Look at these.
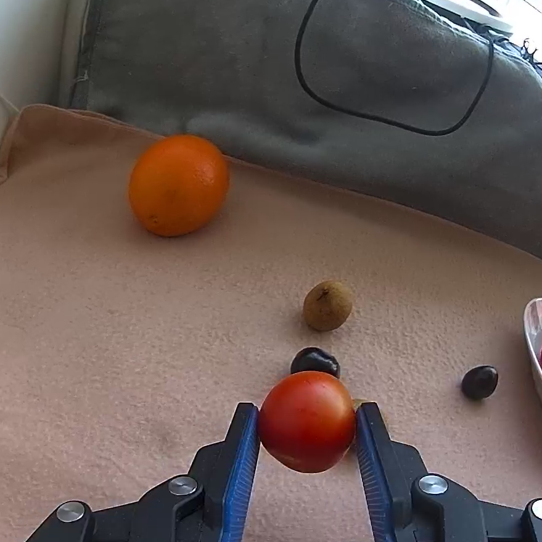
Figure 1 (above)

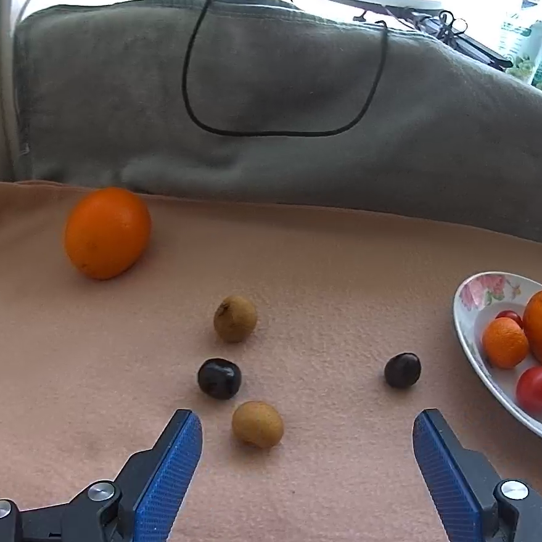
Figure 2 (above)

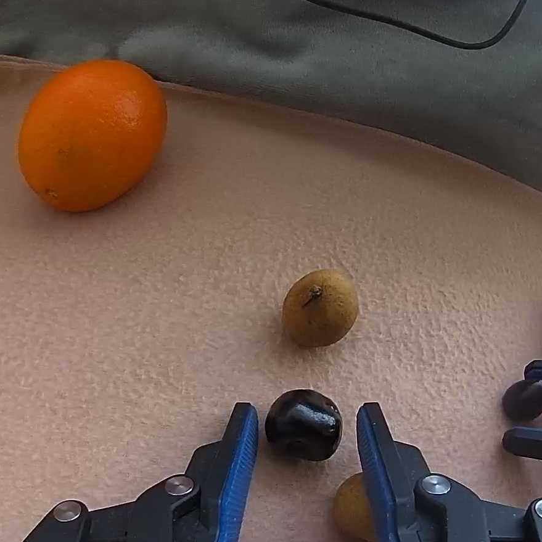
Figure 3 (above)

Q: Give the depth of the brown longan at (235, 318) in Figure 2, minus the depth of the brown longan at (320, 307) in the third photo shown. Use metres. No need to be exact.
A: 0.10 m
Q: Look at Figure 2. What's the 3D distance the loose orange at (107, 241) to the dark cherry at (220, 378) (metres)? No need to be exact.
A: 0.13 m
